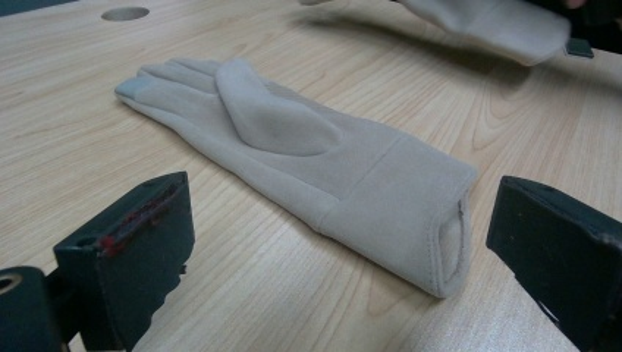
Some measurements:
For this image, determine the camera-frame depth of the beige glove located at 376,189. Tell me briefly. The depth is 6.4 inches.
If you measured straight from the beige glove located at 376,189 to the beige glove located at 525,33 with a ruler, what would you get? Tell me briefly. Just about 8.5 inches.
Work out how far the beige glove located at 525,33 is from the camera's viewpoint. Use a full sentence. The camera is 10.3 inches from the beige glove located at 525,33.
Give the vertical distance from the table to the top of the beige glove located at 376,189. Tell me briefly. It reaches 0.9 inches.
